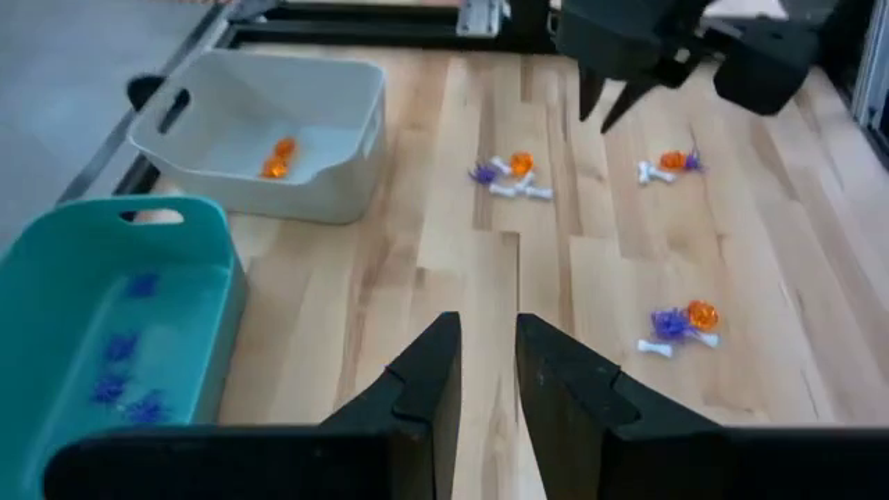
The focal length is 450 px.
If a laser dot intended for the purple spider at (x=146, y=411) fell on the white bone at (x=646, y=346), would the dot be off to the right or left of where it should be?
right

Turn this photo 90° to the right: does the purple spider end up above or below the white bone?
above

